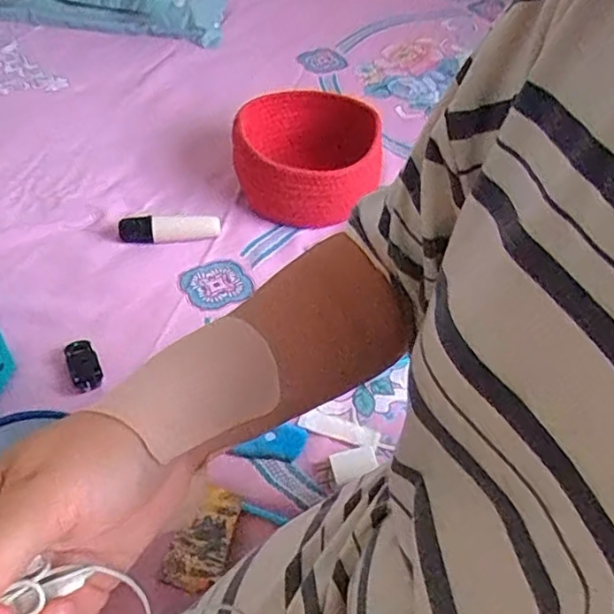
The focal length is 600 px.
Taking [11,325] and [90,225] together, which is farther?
[90,225]

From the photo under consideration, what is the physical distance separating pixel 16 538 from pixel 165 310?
1.853ft

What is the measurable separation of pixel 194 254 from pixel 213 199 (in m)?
0.116

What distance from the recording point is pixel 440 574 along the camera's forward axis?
296mm

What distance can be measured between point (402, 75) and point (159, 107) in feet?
1.451

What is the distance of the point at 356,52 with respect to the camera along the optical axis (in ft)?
3.809

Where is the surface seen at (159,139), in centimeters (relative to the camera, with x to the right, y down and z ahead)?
(-24.0, -27.3, 98.5)

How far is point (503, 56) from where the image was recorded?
0.277 metres

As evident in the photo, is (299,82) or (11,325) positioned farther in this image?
(299,82)

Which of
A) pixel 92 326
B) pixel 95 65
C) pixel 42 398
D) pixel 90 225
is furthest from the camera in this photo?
pixel 95 65

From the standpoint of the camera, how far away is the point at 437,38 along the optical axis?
119.1 centimetres

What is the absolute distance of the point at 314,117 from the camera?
34.47 inches

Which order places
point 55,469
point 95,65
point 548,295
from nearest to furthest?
point 55,469
point 548,295
point 95,65

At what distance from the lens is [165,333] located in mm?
720

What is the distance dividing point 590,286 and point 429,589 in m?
0.165

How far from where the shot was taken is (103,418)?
22.3 centimetres

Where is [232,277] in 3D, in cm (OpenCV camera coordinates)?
(-9.7, -3.8, 78.5)

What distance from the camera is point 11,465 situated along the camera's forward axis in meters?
0.205

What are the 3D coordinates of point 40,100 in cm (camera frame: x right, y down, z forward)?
(-46.3, -35.9, 105.0)

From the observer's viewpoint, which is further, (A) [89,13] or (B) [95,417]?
(A) [89,13]

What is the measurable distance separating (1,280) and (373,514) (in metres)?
0.583

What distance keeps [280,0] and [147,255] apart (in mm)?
806

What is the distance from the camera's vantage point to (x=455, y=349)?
0.919ft
